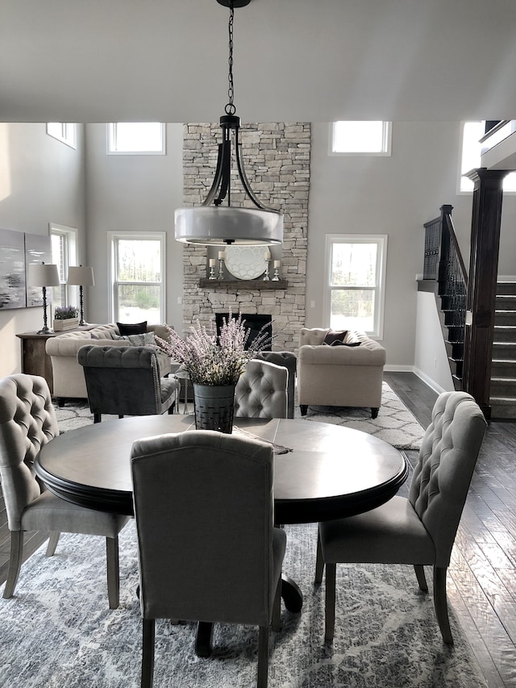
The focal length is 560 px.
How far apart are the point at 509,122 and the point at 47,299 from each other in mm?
6015

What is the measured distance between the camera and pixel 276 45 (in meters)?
3.20

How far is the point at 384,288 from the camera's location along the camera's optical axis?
29.3 feet

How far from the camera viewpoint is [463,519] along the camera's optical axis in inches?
136

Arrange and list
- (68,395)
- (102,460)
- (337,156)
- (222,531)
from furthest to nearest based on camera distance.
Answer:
(337,156)
(68,395)
(102,460)
(222,531)

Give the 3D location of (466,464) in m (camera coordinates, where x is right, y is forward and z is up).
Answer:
(0.77, 2.07, -0.45)

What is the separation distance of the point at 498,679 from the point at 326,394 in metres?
3.98

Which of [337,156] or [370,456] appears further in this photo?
[337,156]

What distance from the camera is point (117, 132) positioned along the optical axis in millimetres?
9078

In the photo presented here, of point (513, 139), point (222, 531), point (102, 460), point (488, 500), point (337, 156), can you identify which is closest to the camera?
point (222, 531)

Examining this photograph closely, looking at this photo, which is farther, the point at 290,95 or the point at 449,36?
the point at 290,95

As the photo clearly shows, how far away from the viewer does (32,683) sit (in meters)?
1.95

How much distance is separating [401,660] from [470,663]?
261 millimetres

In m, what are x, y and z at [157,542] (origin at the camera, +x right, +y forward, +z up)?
(-0.31, 1.73, -0.62)

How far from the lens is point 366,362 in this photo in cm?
578

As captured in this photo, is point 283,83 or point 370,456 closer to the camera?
point 370,456

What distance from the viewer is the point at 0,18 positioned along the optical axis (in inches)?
114

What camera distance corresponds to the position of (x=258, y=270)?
8.98 metres

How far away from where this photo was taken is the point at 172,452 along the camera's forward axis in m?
1.59

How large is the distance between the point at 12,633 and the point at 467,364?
5.01 metres

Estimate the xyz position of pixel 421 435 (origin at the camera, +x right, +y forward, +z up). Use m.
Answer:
(1.53, 5.23, -0.86)

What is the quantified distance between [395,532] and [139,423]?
1287 mm

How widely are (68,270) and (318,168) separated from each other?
417 centimetres
